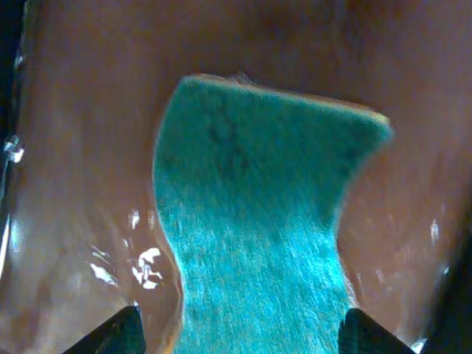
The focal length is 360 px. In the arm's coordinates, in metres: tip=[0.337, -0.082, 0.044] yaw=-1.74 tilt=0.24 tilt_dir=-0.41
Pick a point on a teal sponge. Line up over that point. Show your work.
Teal sponge: at (255, 221)
Where the gripper would land: (234, 259)
Error right in the picture ≈ 0.009 m
Error up in the picture ≈ 0.015 m
Picture right, in the arm's axes = (cos(yaw), sin(yaw)) = (cos(-1.74), sin(-1.74)) = (-0.168, -0.986)
Picture up, in the arm's axes = (-sin(yaw), cos(yaw)) = (0.986, -0.168)
Move = error right × picture right + error up × picture up = 0.009 × (-0.168, -0.986) + 0.015 × (0.986, -0.168) = (0.013, -0.011) m
Goal = tip + move = (0.337, -0.082) + (0.013, -0.011) = (0.350, -0.093) m
Length of the move = √(0.013² + (-0.011)²) = 0.017 m
Lined up to begin with (within 0.02 m)? 0.017 < 0.02, so yes
